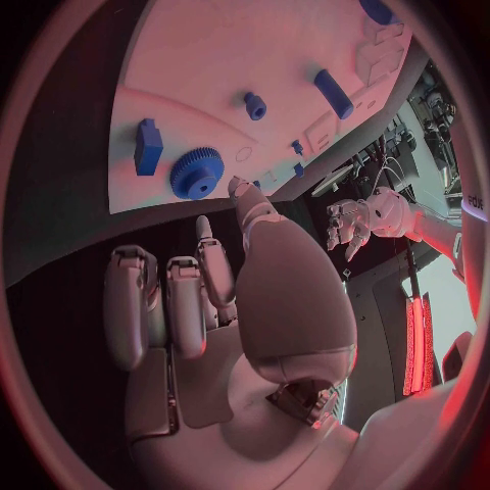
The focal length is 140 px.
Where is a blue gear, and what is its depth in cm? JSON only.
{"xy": [196, 172], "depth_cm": 12.8}
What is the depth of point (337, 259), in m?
2.253
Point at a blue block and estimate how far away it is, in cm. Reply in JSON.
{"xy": [148, 146], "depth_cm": 6.3}
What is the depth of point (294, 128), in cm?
15.6
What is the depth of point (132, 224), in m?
0.168
